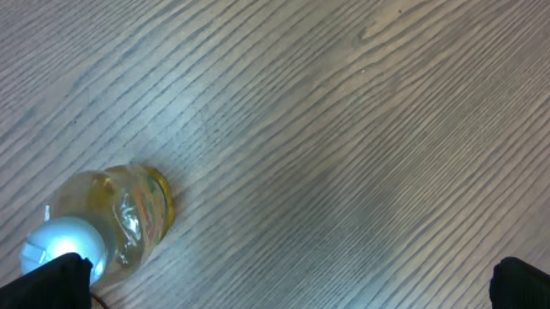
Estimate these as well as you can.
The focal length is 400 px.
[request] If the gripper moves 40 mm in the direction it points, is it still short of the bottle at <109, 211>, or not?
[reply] Yes.
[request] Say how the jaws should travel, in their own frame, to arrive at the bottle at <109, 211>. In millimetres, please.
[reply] 91 mm left, 42 mm down, 83 mm forward.
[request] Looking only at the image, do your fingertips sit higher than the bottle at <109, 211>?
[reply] No.
